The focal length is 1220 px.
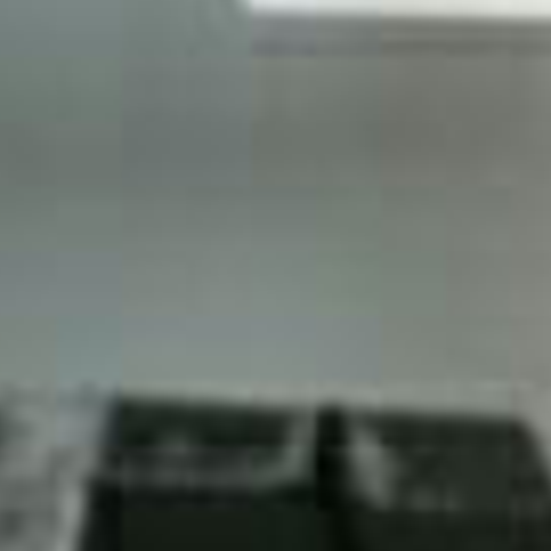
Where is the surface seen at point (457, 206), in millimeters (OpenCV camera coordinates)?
(23, -9, 155)

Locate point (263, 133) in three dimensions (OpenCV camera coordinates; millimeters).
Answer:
(-1, -17, 150)

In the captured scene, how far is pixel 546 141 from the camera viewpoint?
0.151 m

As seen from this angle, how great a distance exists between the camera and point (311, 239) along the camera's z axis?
0.515 feet

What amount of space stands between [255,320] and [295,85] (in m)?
0.033

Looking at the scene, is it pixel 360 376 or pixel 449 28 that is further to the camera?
pixel 360 376

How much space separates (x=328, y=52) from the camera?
145 mm

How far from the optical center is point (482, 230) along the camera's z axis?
15.7 cm

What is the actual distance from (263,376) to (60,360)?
0.091 feet

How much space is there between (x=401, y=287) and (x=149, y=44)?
4.5 centimetres

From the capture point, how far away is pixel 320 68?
0.146 meters

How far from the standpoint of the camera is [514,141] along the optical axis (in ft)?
0.495

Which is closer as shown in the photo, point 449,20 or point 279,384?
point 449,20

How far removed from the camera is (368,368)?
0.166m

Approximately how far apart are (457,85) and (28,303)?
0.062 m

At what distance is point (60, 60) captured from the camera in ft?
0.476

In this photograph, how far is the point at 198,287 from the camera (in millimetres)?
160

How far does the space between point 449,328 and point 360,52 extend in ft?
0.131

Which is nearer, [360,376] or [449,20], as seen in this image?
[449,20]

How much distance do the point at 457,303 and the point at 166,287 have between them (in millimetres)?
38

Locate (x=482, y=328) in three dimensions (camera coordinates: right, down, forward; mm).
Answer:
(27, 7, 163)
